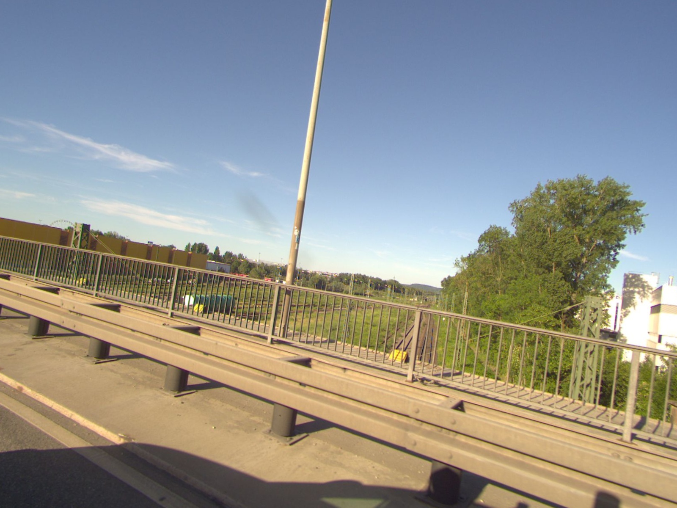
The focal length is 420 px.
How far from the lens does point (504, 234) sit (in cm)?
7567

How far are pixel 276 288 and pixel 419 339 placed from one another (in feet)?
8.33

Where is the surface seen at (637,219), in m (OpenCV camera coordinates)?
(54.70, -6.14, 74.77)

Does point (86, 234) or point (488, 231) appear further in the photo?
point (488, 231)

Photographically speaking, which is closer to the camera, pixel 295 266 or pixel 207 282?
pixel 295 266

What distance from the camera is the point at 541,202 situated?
78.6 meters

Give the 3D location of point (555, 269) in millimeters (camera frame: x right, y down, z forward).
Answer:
(40633, 2679, 76856)

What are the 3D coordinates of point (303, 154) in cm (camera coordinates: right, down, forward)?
(-60, -166, 733)

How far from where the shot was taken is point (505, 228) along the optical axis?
7653 centimetres

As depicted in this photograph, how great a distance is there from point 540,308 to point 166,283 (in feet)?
133

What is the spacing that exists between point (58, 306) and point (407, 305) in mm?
4154

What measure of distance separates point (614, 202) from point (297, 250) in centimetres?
8665

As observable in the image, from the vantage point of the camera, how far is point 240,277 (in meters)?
7.35

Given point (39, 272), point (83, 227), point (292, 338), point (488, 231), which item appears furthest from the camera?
point (488, 231)

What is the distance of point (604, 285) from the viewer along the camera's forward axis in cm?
7773

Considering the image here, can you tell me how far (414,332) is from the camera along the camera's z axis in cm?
561

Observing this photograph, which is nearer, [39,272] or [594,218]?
[39,272]

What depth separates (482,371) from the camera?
6174 cm

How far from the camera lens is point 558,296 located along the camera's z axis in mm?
74185

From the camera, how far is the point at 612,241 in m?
76.5

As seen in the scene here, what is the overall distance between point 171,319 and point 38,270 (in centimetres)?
519

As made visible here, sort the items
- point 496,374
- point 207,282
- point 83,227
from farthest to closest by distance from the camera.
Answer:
point 496,374 > point 83,227 > point 207,282

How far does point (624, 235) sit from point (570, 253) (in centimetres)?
1084
